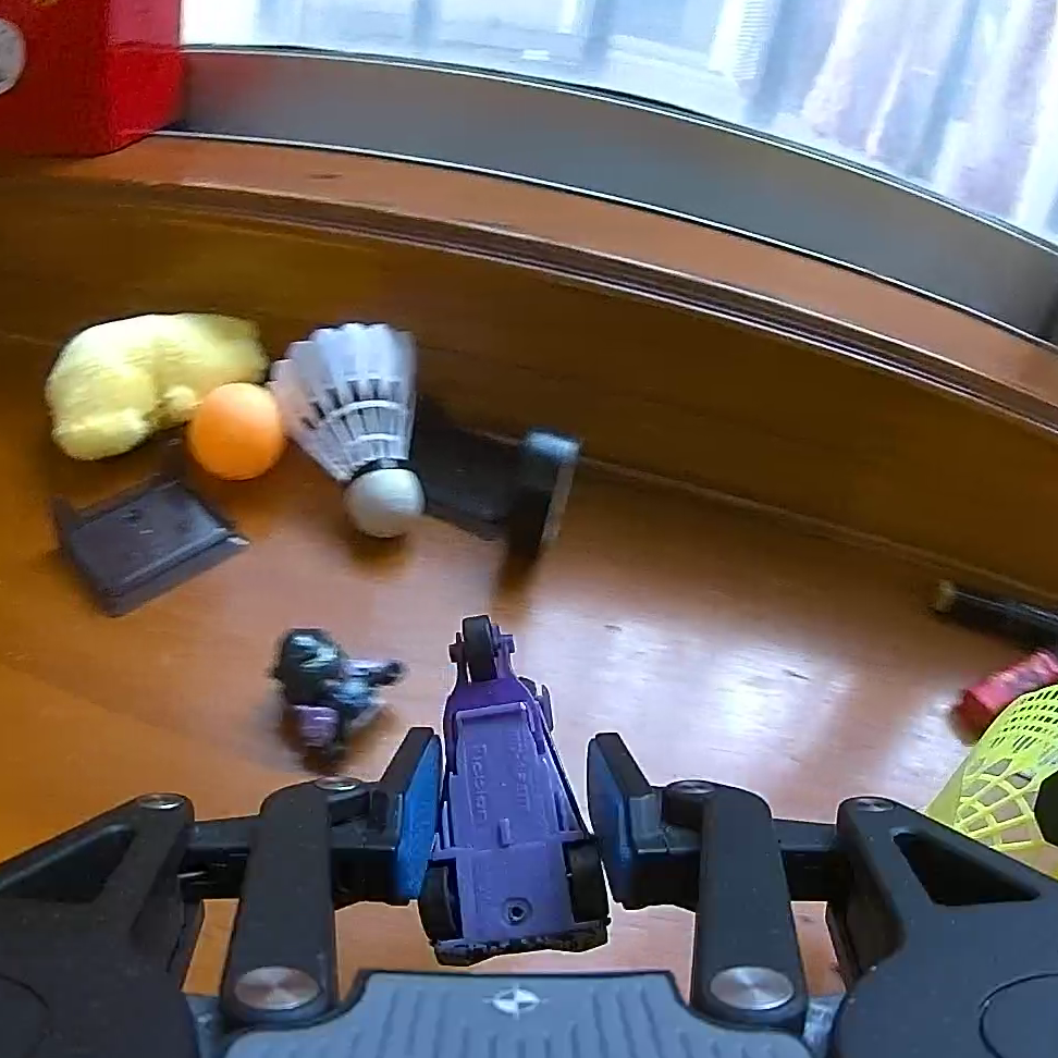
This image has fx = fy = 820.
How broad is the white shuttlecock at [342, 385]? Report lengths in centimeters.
5.2 centimetres.
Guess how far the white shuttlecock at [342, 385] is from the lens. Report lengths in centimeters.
31.7 centimetres.
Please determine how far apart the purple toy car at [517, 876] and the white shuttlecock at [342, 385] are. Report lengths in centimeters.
24.6 centimetres.
